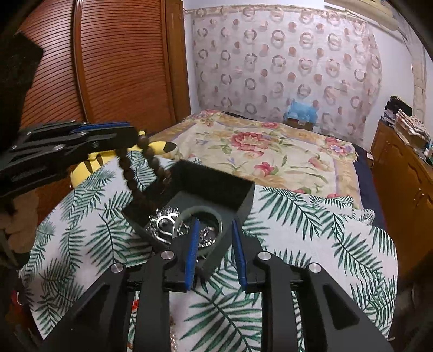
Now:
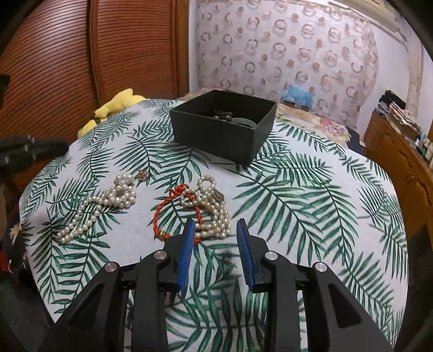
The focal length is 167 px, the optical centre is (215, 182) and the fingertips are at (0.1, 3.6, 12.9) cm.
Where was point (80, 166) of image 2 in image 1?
[61, 244]
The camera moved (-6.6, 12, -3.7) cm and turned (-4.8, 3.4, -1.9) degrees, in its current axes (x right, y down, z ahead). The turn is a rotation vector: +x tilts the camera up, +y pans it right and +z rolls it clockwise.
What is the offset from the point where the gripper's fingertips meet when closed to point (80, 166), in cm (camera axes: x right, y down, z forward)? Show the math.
In image 1: (61, 244)
Lens distortion: too large to triangulate
Estimated depth ~ 22.4 cm
Right of the camera ~ -24.0 cm
Down from the camera ~ -2.9 cm
Offset = (right, down, depth) - fingertips = (-24.0, -2.9, 22.4) - (0.1, 3.6, 12.9) = (-24.1, -6.5, 9.5) cm
Is that point where the fingertips would close? no
